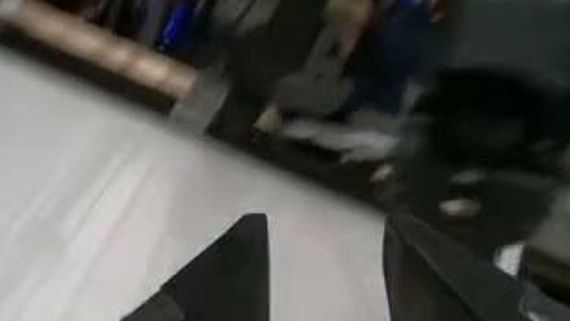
The scene depth at the surface at 62,256 is 0.523 m.
Of the two, the surface at 78,52 and the surface at 257,97, the farther is the surface at 78,52.
Along the camera's viewing axis, the surface at 541,128 is 0.255 m out.
